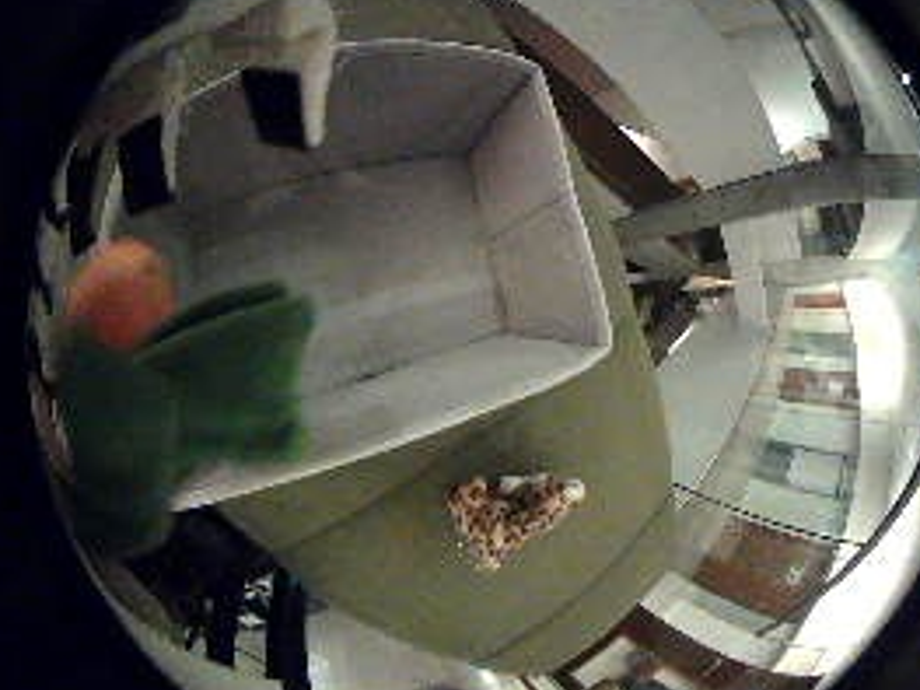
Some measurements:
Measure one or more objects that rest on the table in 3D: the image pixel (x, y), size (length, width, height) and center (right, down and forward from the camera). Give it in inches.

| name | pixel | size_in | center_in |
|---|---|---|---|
| spotted giraffe plush toy | [491, 520] | [6.3, 4.3, 4.4] | [2.3, 7.4, 11.6] |

